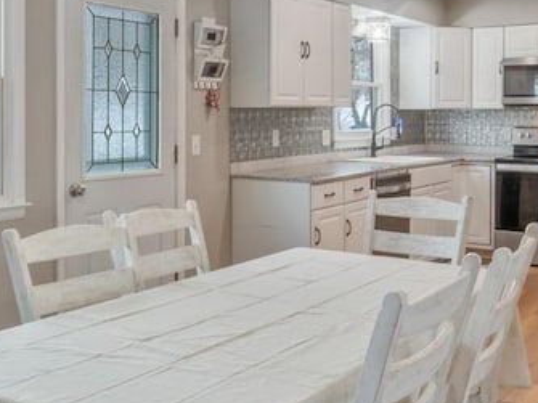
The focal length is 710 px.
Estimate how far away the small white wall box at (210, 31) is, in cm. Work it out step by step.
Edges: (193, 33), (228, 33)
Physical size ≈ 20.6 cm
Size in pixels = 228 - 193 = 35 px
Depth = focal length × physical size / size in pixels = 710 × 20.6 / 35 = 417.9 cm
